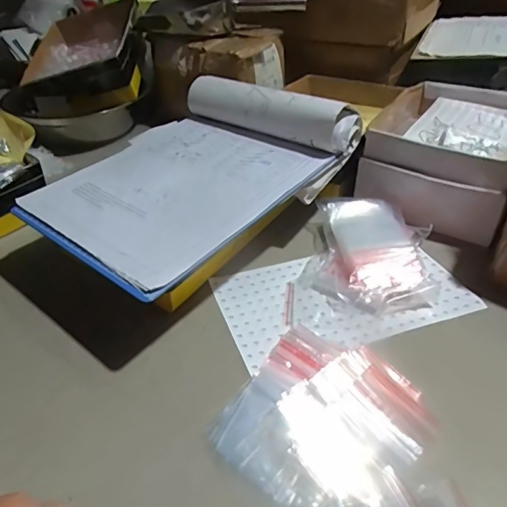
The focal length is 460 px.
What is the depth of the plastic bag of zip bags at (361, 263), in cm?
47.5
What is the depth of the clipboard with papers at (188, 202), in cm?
48.1
